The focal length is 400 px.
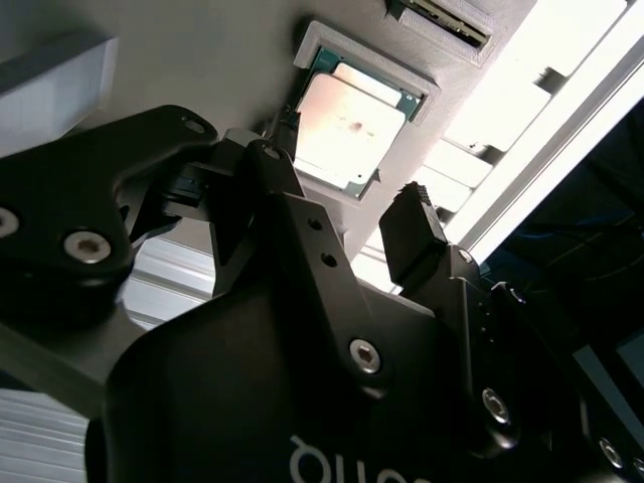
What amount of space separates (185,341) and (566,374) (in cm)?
8.8

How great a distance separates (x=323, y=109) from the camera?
162mm

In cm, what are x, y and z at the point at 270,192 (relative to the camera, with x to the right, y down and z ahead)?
(-1.2, -1.2, 9.8)

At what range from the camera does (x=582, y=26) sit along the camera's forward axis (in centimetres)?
16.2

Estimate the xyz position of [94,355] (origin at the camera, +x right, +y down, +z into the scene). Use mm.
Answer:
(-36, 18, 62)

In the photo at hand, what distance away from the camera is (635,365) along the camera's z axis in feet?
3.410

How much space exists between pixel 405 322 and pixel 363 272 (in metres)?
0.155

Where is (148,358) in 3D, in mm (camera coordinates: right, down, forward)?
(-26, 18, 60)

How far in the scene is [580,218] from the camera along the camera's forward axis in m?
1.183

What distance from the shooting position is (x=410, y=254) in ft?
0.465

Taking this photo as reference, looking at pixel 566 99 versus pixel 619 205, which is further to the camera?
pixel 619 205

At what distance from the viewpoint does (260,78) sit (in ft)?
0.555

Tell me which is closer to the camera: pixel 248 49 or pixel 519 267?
pixel 248 49

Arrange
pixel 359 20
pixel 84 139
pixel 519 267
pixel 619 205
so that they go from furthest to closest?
pixel 519 267, pixel 619 205, pixel 359 20, pixel 84 139

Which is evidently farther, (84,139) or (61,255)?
(84,139)

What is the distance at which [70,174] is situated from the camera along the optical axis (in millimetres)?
74

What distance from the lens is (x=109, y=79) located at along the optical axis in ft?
0.550

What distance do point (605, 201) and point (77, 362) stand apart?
54.80 inches

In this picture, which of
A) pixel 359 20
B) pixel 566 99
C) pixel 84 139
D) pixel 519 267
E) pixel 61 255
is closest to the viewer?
pixel 61 255

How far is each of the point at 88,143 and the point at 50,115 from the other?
7.1cm

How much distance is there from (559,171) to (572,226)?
1155 millimetres

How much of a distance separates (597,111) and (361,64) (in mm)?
115

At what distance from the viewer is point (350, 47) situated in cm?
15.2
